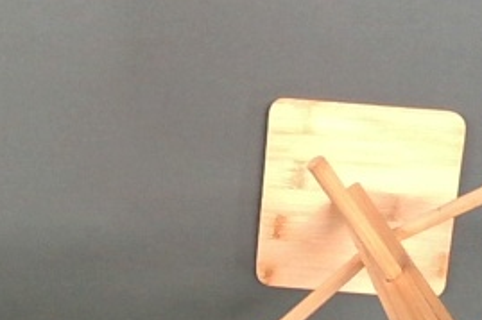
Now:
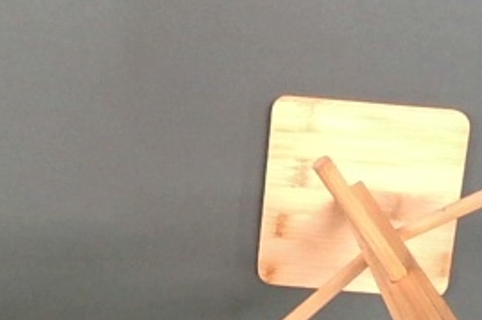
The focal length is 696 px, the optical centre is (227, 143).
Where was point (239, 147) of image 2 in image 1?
[236, 149]
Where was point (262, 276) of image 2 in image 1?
[260, 277]
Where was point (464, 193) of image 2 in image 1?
[460, 193]
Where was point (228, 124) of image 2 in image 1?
[226, 126]
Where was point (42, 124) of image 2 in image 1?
[41, 127]
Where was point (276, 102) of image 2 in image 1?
[273, 105]
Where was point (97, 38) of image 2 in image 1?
[95, 42]
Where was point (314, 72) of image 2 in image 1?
[310, 74]
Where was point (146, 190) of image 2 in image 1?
[144, 192]
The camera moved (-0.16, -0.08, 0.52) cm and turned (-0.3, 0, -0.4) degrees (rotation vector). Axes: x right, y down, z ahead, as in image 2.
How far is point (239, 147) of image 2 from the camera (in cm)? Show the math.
Match in image 1: (236, 149)
Lens distortion: small
Without the rotation = (236, 149) rotated by (0.3, 0, 0.4) degrees = (236, 145)
Parallax in x = 236 - 239 = -3 px, too small to triangulate
Estimated depth ~ 58.5 cm
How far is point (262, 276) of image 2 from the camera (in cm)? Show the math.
Match in image 1: (260, 277)
Lens distortion: small
Without the rotation = (260, 277) rotated by (0.3, 0, 0.4) degrees = (259, 273)
Parallax in x = 259 - 262 = -3 px, too small to triangulate
Estimated depth ~ 59.0 cm
